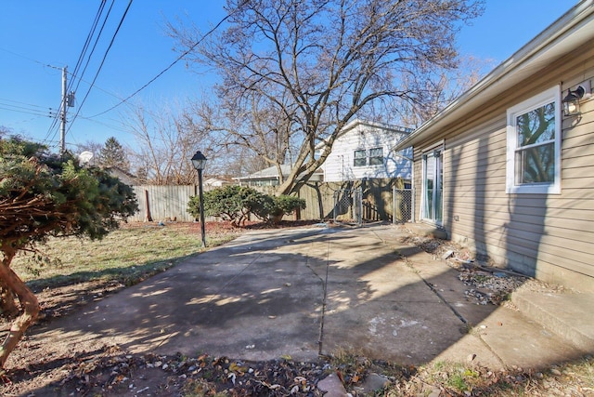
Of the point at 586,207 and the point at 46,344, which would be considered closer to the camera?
the point at 46,344

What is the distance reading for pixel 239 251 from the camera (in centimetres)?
633

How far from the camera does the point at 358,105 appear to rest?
10.6m

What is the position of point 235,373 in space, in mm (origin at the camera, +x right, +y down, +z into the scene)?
(-434, 1228, 2072)

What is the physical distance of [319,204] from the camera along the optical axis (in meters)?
13.0

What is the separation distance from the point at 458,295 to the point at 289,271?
7.67 ft

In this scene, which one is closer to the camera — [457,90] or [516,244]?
[516,244]

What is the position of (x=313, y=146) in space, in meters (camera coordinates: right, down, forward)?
(0.60, -1.93, 10.93)

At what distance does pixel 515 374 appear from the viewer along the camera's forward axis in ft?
6.56

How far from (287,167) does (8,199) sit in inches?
791

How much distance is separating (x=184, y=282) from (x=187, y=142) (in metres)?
11.5

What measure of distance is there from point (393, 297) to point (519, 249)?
7.12 ft

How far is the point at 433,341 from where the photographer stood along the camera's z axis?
2.46 m

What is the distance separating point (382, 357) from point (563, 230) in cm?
281

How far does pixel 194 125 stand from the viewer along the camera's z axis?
12.9 metres

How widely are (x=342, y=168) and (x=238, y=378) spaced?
14.5 metres

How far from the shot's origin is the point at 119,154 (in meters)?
24.8

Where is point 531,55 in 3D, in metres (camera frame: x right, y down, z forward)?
(2.57, -1.57, 3.23)

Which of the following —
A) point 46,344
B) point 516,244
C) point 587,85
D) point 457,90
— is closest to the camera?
point 46,344

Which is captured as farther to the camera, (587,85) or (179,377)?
(587,85)

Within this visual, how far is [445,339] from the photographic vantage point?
248 cm

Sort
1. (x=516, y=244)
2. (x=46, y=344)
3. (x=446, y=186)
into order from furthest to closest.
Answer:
(x=446, y=186) → (x=516, y=244) → (x=46, y=344)

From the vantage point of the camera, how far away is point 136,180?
16594mm
